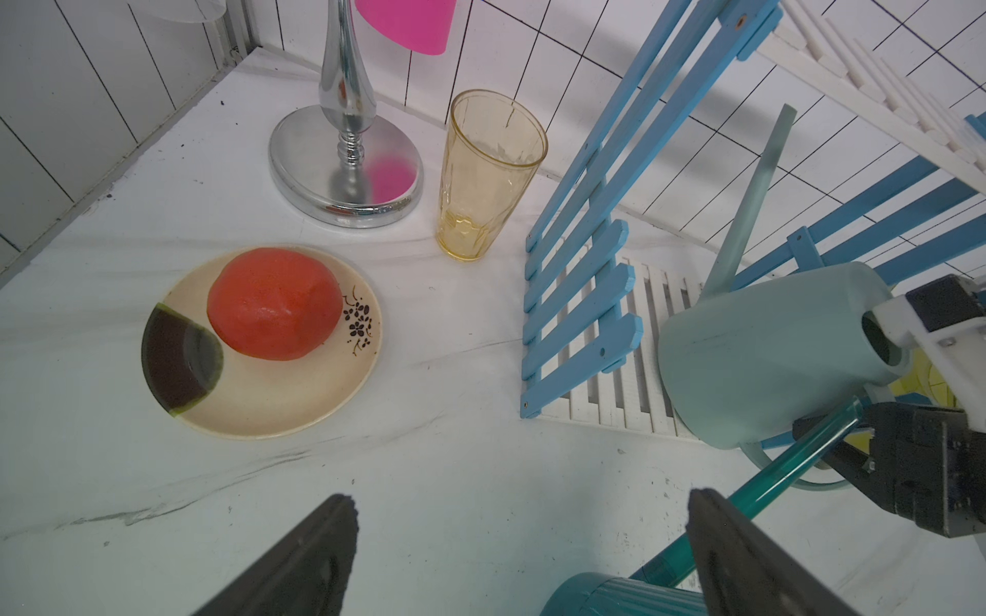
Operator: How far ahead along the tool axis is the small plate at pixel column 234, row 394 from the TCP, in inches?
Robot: 5.2 inches.
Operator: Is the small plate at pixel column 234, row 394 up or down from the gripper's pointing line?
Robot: Down.
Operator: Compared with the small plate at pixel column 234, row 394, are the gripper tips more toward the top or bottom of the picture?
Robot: Bottom.
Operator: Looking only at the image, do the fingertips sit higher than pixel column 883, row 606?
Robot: Yes.
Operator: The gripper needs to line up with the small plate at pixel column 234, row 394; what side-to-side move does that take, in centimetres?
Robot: 19.5 centimetres left.
